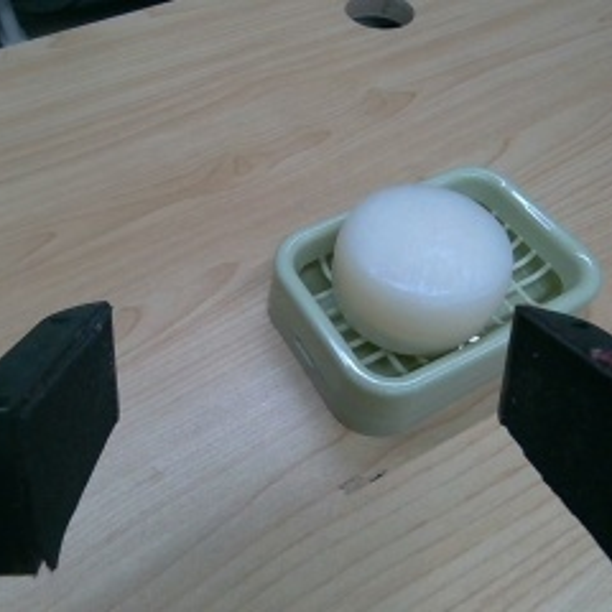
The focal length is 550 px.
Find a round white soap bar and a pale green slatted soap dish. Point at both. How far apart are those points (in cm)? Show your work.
Round white soap bar: at (422, 269), depth ~ 19.5 cm
Pale green slatted soap dish: at (314, 322), depth ~ 20.7 cm
Difference in the image plane ~ 4.1 cm
Depth difference = 20.7 - 19.5 = 1.2 cm
Straight-line distance = sqrt(difference in the image plane**2 + depth difference**2) = sqrt(4.1**2 + 1.2**2) = 4.3 cm
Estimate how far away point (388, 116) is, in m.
0.328
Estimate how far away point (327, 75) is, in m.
0.350
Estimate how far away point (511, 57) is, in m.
0.367
